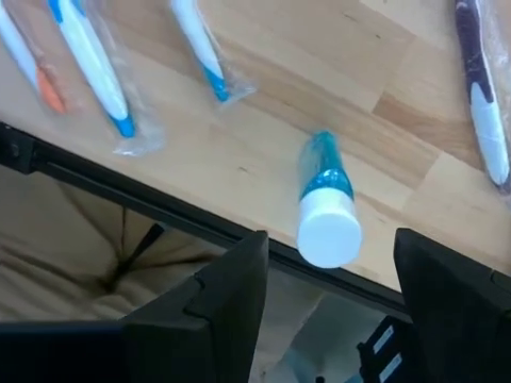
Input: Which one, the toothbrush at (79,33) or the white cap at (330,230), is not the rightmost of the two?
Output: the toothbrush
Input: The toothbrush at (79,33) should sit in the middle of the final image. Trimming is not allowed, only adding canvas: which side, left or right?
Output: left
